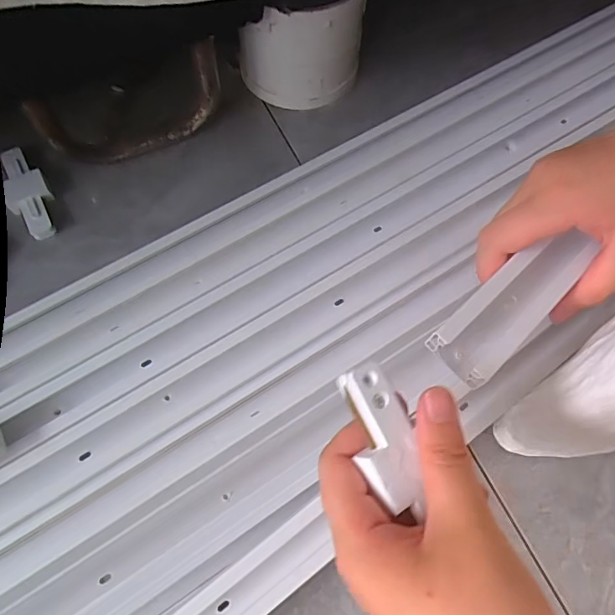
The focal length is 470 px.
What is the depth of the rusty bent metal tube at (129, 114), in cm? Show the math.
Opposite edges: (37, 132), (219, 70)
Real span ≈ 16.0 cm
Apparent span = √((219 − 37)² + (132 − 70)²) = 192 px
Distance from the camera = focal length × real span / apparent span = 470 × 16.0 / 192 = 39.2 cm
